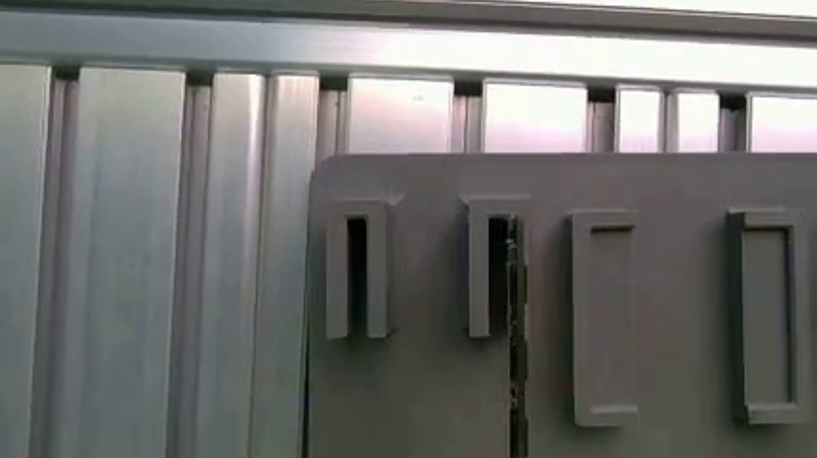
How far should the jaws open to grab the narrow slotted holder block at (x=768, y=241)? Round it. approx. 2 cm
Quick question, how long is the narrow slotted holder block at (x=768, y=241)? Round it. approx. 6 cm
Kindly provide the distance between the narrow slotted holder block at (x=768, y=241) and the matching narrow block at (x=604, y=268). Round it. approx. 5 cm
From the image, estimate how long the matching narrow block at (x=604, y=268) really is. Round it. approx. 6 cm
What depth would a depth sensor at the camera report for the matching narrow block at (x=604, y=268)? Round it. approx. 21 cm
